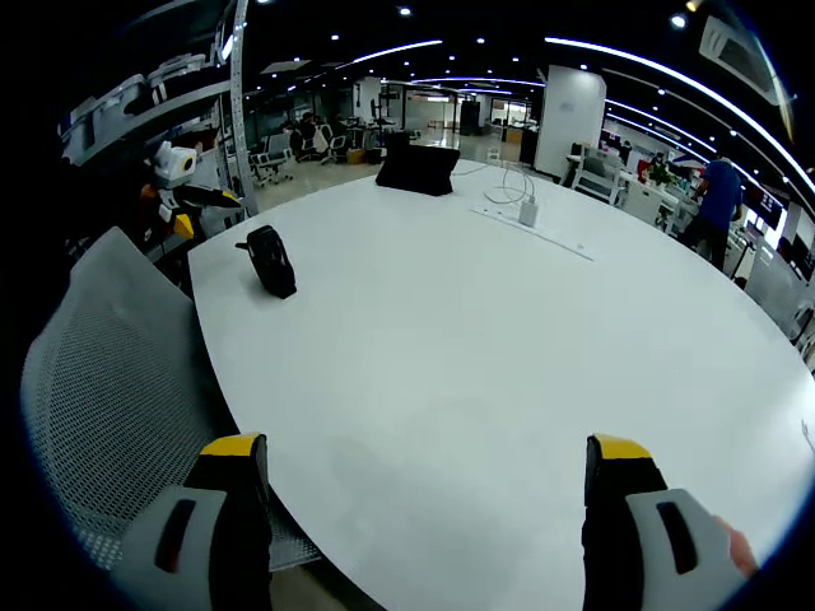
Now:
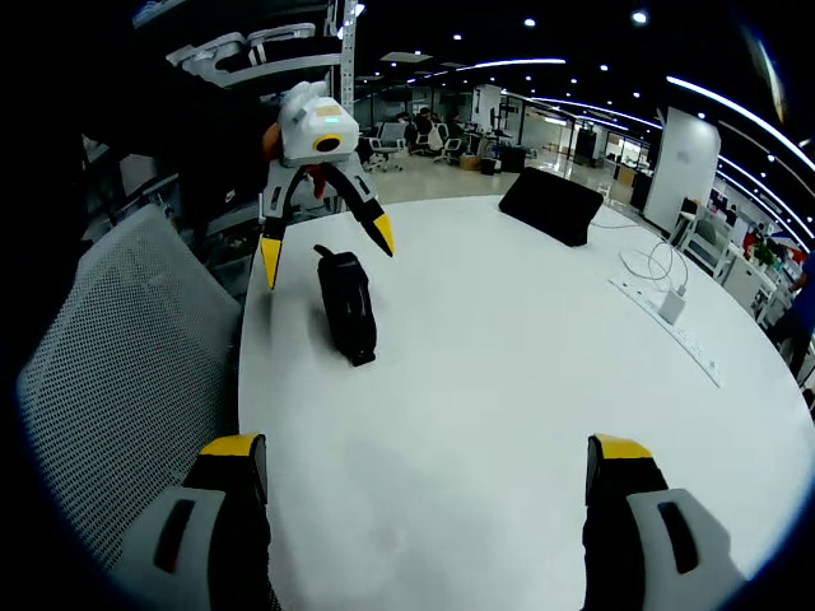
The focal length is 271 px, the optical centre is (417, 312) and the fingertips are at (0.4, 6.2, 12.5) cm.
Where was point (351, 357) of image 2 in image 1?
[278, 295]
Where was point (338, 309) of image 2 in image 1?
[264, 258]
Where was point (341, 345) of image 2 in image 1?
[270, 288]
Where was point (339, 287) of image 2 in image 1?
[263, 245]
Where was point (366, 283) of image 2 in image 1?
[280, 241]
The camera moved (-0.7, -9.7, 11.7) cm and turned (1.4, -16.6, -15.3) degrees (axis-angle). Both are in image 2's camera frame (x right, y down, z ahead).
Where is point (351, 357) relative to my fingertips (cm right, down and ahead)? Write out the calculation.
In image 1: (278, 295)
Lens distortion: too large to triangulate
Depth by eye ≈ 26.3 cm
Right of the camera ≈ -6.6 cm
Down from the camera ≈ 4.5 cm
From the fingertips = (right, down, depth) - fingertips = (-6.6, 4.5, 26.3) - (0.4, 6.2, 12.5) = (-7.0, -1.7, 13.8) cm
Between the fingers? no
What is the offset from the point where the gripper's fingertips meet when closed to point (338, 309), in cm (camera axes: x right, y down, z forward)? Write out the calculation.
In image 1: (264, 258)
Lens distortion: too large to triangulate
Depth by eye ≈ 24.0 cm
Right of the camera ≈ -7.3 cm
Down from the camera ≈ -0.3 cm
From the fingertips = (right, down, depth) - fingertips = (-7.3, -0.3, 24.0) - (0.4, 6.2, 12.5) = (-7.7, -6.5, 11.5) cm
Between the fingers? no
